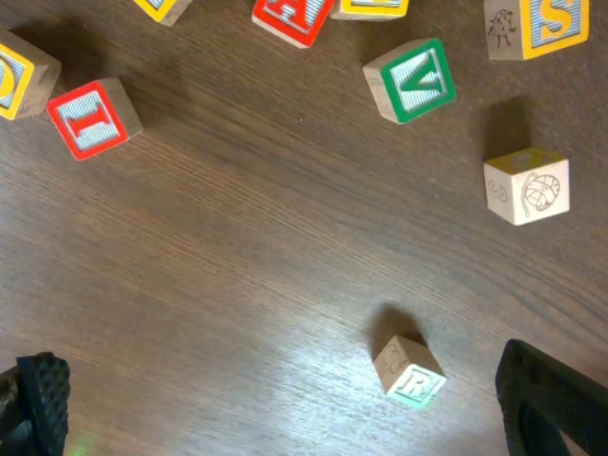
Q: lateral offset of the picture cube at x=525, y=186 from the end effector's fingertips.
Roughly 13.5 cm to the right for the picture cube at x=525, y=186.
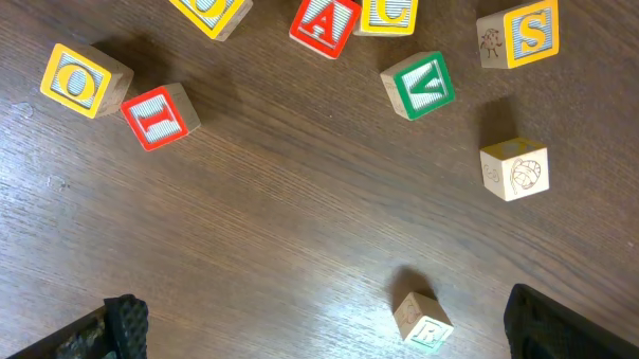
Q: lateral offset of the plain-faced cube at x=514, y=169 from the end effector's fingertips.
Roughly 13.0 cm to the right for the plain-faced cube at x=514, y=169.
